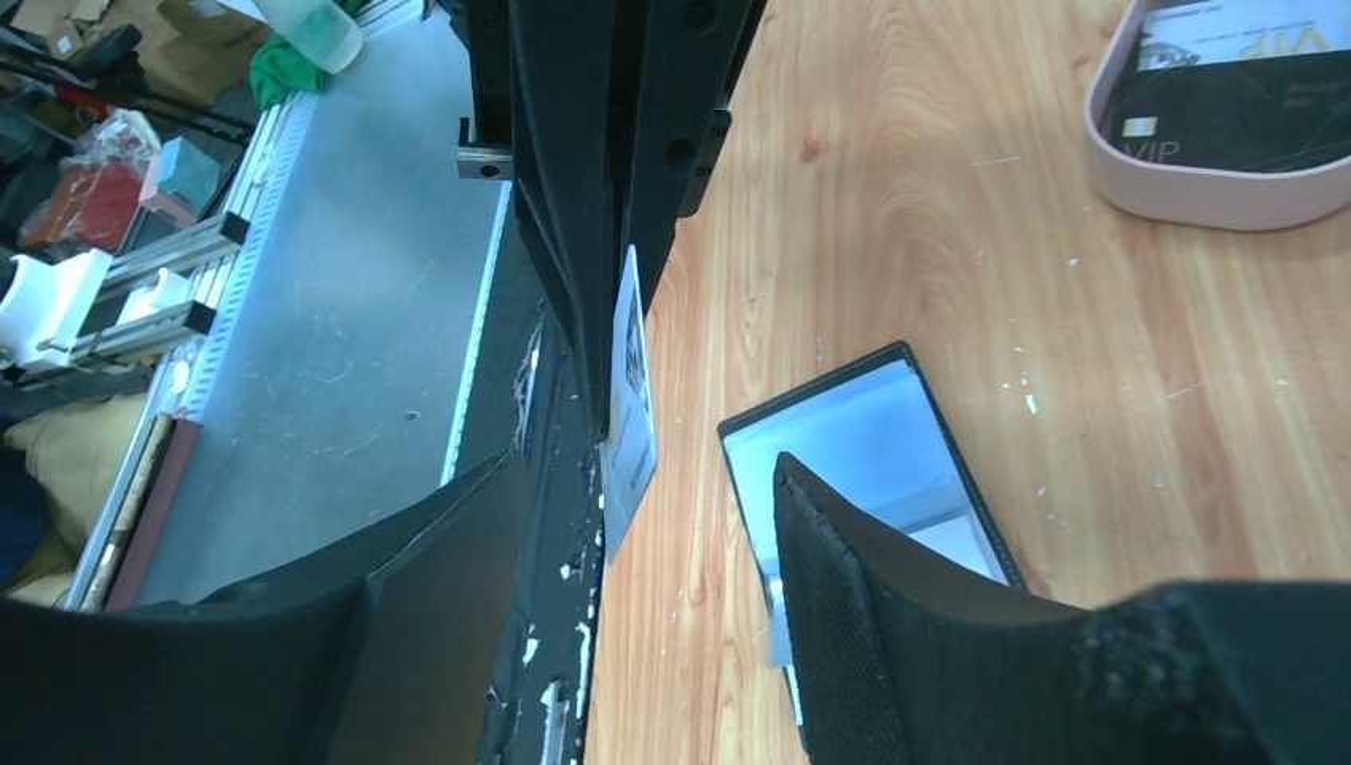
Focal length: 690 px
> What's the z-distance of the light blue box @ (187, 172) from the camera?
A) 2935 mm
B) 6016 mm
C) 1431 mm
A)
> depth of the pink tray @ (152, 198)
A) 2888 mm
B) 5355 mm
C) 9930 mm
A)
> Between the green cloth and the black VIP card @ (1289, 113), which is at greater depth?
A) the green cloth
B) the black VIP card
A)
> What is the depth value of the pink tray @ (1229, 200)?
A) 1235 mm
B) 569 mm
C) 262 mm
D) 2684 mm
C)
